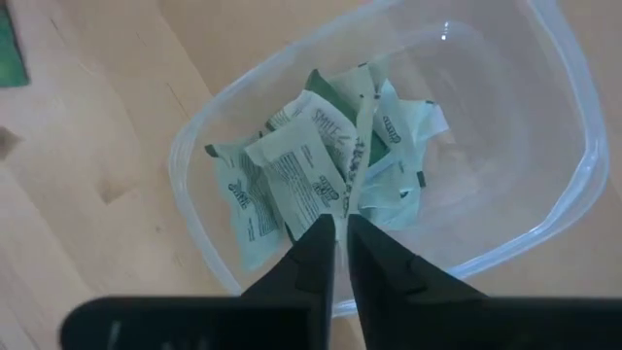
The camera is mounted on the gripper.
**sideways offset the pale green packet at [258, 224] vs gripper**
left 35 millimetres

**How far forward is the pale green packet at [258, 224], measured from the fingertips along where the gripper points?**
34 millimetres

